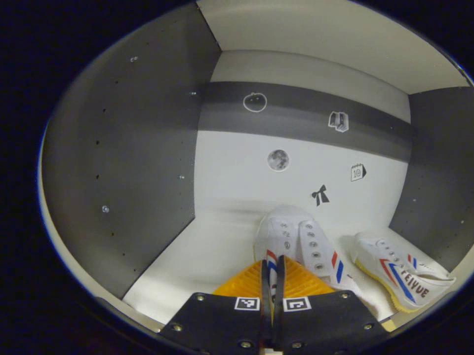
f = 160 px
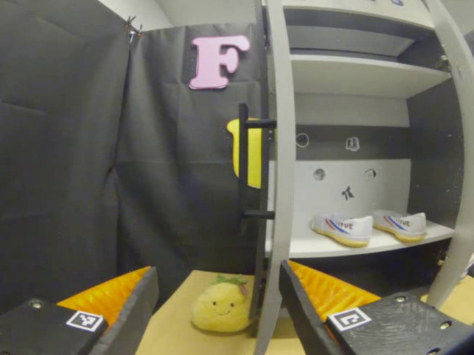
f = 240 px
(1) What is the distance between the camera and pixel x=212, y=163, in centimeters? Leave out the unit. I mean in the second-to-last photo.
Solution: 48.0
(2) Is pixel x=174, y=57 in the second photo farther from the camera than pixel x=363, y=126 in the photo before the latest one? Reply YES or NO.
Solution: YES
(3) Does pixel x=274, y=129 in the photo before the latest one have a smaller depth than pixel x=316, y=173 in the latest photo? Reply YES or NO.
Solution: YES
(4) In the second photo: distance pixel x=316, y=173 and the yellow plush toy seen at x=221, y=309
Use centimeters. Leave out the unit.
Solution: 62.8
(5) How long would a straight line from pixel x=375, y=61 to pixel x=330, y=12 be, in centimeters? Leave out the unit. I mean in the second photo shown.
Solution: 19.5
